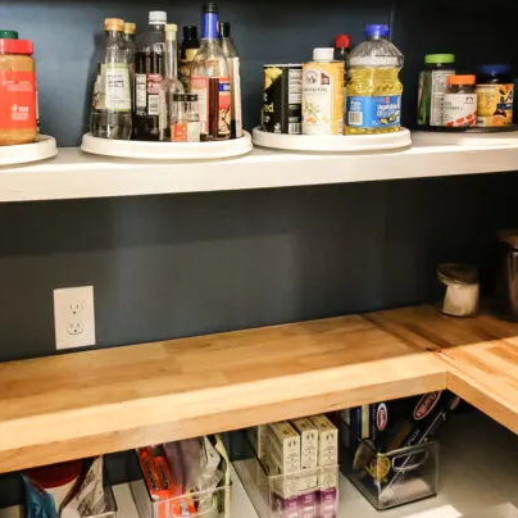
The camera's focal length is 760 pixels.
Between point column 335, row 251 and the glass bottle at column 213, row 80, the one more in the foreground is the glass bottle at column 213, row 80.
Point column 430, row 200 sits 1.64 meters from the camera.
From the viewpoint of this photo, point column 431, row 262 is 1.66 meters away.
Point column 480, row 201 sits 1.67 meters from the camera.
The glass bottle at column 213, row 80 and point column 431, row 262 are 0.76 meters apart.
